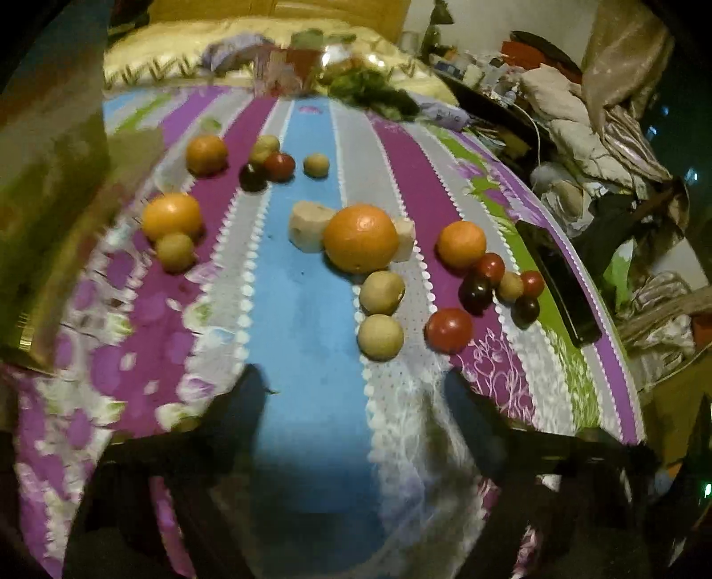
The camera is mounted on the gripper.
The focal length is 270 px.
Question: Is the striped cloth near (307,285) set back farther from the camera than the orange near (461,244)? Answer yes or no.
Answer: no

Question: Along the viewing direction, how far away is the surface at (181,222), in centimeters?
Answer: The camera is 13.6cm from the surface at (181,222).

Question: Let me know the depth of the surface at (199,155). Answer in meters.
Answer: 0.183m or so.

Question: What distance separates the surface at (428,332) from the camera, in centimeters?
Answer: Roughly 15.8cm from the viewpoint.

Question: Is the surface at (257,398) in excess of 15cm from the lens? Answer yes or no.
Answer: no

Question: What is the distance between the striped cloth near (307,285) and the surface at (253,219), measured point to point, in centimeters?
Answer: I'd say 7.0cm.

